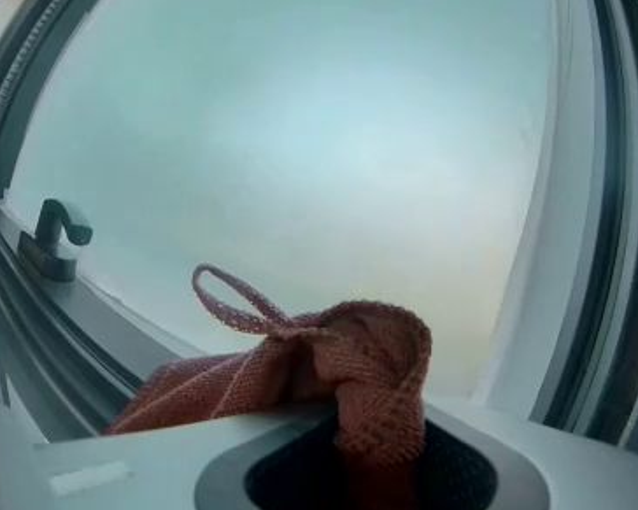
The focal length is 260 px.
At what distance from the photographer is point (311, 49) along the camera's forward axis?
169mm

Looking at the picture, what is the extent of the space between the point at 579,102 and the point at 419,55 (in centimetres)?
10.4

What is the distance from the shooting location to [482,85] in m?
0.13

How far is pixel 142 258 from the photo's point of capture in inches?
7.59

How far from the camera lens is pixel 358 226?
0.479 ft

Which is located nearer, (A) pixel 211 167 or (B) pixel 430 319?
(B) pixel 430 319

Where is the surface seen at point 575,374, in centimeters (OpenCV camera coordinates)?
(8.4, 4.1, 5.8)

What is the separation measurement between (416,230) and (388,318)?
0.245 ft

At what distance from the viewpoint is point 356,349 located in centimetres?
7.8

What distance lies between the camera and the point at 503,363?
10.6 cm

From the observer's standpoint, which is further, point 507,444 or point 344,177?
point 344,177

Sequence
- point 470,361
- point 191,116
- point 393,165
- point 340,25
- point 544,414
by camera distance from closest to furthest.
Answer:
1. point 544,414
2. point 470,361
3. point 393,165
4. point 340,25
5. point 191,116

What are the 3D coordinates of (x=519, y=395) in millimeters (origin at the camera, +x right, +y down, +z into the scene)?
(85, 62, 85)

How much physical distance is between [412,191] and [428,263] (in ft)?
0.14

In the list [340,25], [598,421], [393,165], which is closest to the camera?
[598,421]

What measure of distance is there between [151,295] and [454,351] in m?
0.20

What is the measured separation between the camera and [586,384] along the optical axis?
0.05 metres

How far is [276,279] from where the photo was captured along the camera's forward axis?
158mm

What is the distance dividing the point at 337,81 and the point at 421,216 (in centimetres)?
10.7

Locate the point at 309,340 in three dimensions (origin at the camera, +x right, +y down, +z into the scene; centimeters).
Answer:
(-0.4, 2.9, 8.8)

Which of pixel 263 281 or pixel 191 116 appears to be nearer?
pixel 263 281

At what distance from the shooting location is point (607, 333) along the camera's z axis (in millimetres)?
50

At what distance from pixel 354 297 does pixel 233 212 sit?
94 millimetres
